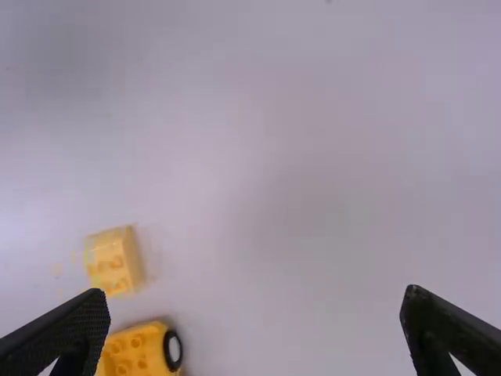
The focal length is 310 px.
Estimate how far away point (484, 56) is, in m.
0.213
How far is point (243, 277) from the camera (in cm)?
23.3
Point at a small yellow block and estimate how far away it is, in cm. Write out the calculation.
Location: (112, 258)
Opposite edges: (105, 231), (120, 293)
Size in the image = √((120 − 105)² + (293 − 231)²) = 64 px
Physical size ≈ 4.7 cm
Depth = focal length × physical size ÷ size in the image = 310 × 4.7 ÷ 64 = 22.8 cm
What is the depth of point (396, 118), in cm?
21.9
